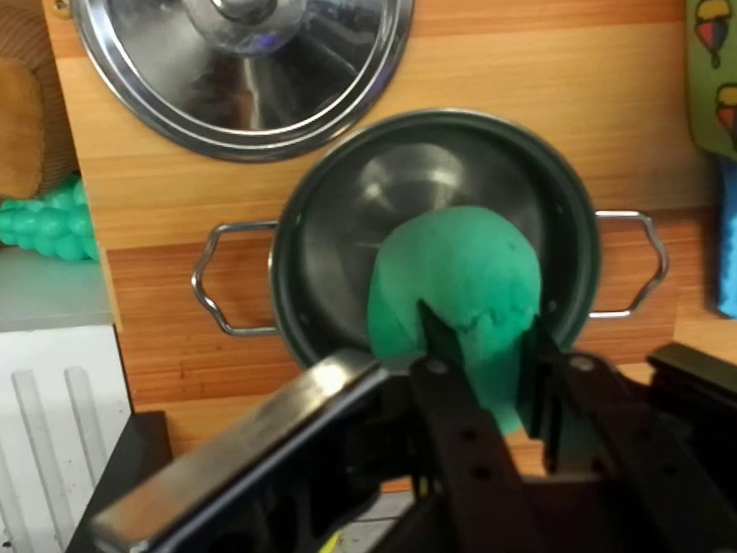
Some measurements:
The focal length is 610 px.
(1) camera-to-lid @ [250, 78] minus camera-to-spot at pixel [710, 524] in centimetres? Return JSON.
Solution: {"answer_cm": 11.5}
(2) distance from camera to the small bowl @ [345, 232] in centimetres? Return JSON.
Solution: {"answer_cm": 19.5}
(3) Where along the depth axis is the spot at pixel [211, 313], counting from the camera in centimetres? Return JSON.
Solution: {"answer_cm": 21.3}
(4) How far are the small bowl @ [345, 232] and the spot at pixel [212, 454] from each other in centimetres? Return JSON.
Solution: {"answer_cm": 10.6}
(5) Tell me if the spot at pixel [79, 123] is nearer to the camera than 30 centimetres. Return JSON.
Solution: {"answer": true}
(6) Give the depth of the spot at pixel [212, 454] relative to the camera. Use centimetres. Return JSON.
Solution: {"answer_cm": 10.0}
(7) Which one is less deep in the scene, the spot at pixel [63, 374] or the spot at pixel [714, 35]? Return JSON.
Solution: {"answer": "spot at pixel [714, 35]"}
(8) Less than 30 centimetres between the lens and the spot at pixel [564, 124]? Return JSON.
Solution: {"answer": true}
